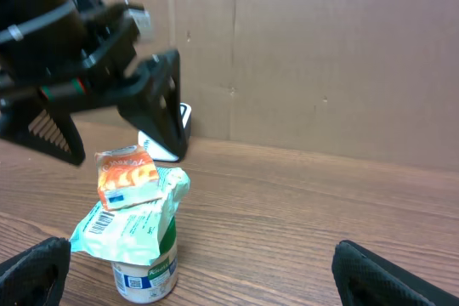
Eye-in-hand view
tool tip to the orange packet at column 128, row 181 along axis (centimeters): 14
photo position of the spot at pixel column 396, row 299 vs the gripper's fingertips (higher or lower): lower
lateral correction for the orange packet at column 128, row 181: left
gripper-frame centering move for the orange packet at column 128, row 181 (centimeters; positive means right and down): (-7, 5)
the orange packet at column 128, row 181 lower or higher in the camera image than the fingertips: higher
